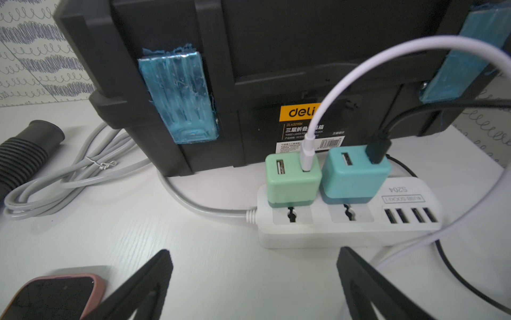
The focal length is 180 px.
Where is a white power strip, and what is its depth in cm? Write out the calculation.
Location: (402, 215)
Edges: (256, 219), (441, 209)
Size in pixels = √((441 - 256)² + (219 - 209)²) = 185 px
Physical size ≈ 16.3 cm
Distance from the camera = focal length · physical size / size in pixels = 180 · 16.3 / 185 = 15.9 cm
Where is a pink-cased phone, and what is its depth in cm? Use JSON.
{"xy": [98, 288], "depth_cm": 15.8}
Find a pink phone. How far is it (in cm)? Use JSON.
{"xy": [56, 297], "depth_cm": 15.4}
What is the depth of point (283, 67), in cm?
15.3
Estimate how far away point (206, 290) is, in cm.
15.6
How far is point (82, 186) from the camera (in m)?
0.244
